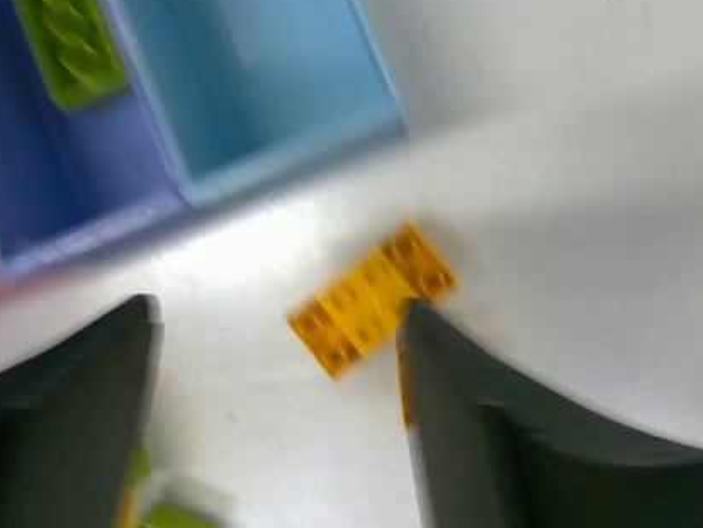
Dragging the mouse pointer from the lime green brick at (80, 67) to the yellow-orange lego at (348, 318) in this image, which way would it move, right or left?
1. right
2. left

1

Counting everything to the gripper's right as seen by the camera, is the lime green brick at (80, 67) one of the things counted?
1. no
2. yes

1

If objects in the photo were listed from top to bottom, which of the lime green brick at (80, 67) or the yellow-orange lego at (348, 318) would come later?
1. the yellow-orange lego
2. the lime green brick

1

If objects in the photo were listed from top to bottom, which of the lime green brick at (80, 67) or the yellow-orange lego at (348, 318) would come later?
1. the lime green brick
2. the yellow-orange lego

2

